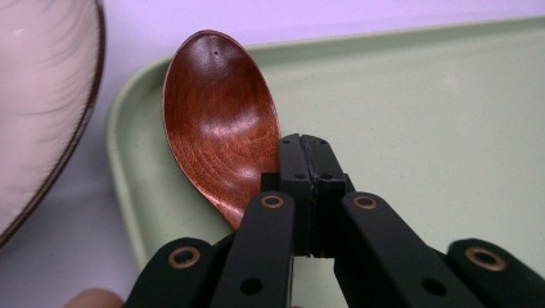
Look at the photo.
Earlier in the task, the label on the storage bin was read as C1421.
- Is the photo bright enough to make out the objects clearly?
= Yes, the light is soft but bright enough to make out the objects clearly.
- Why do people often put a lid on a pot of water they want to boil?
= A lid keeps the heat in, so the water boils sooner.
- What's the range from the camera to the point at x=202, y=78? Answer in cm. Leave out the unit.
= 9.5
- How far do you reckon the spoon bowl at x=219, y=121 is from the point at x=80, y=63? Answer in cm. Leave out the unit.
= 4.6
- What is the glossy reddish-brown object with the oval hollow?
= It is a spoon that looks like it is made of wood.
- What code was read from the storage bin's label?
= The storage bin's label was read as C1421.
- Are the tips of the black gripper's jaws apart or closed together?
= The tips of the gripper's jaws are closed together.
